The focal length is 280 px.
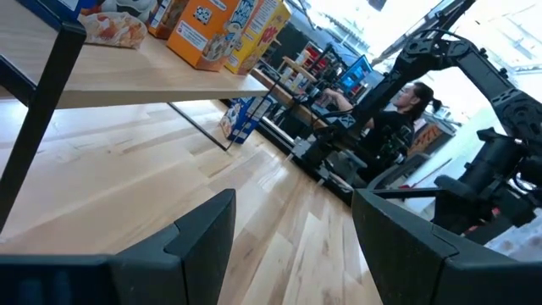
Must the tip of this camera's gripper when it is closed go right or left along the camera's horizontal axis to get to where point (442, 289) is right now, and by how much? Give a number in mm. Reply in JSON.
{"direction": "right", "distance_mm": 27}

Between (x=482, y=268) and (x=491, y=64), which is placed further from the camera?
(x=491, y=64)

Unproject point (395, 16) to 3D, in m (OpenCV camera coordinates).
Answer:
(1.666, -1.882, 3.701)

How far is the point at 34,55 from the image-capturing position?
134 mm

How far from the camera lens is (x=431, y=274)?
62 mm

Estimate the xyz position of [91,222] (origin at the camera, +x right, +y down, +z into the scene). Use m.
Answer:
(-0.167, 0.062, 0.250)

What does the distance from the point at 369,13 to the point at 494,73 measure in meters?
3.873

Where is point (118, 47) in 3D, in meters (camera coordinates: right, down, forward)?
(-0.118, -0.083, 0.208)

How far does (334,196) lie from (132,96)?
65.1cm

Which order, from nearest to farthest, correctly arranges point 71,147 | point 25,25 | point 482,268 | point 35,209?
1. point 482,268
2. point 25,25
3. point 35,209
4. point 71,147

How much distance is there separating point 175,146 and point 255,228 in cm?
18.4

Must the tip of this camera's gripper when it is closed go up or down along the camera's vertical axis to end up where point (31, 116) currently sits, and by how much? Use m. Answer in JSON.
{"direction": "up", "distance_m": 0.036}

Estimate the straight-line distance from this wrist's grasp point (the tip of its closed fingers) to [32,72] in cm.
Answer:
13.3

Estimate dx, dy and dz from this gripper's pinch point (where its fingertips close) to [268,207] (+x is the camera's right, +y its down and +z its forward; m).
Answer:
(-0.017, 0.074, 0.369)

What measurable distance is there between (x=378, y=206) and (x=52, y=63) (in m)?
0.139

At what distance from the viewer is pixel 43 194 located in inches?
9.55

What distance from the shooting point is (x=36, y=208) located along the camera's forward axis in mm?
229

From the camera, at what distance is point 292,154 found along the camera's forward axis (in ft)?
2.482

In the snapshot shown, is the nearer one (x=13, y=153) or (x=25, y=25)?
(x=13, y=153)

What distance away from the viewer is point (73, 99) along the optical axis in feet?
0.452

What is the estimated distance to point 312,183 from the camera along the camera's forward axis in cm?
72.6

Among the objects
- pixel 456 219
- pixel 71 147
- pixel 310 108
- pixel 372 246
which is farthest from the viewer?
pixel 310 108

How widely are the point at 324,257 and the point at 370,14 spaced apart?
4168 millimetres

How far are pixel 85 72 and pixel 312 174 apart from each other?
0.651 metres

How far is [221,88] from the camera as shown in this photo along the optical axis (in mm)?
306

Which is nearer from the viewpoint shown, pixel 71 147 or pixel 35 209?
pixel 35 209

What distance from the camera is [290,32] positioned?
4.374m
